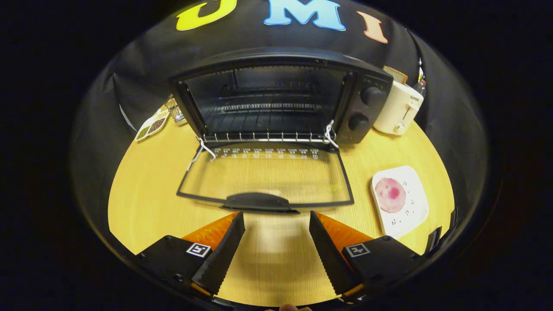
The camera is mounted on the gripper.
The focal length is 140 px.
Operator: Need depth of the black toaster oven at (x=363, y=108) from the camera.
Robot: ~0.193m
Operator: Given pixel (x=206, y=226) and pixel (x=191, y=94), return the one closer to the camera.
Robot: pixel (x=206, y=226)
Operator: Is the handle at (x=256, y=201) nearer than 0.14m to the camera or not? (Y/N)
Robot: N
Operator: the camera and pixel (x=322, y=226) less than 0.08m apart? (Y/N)
Robot: N
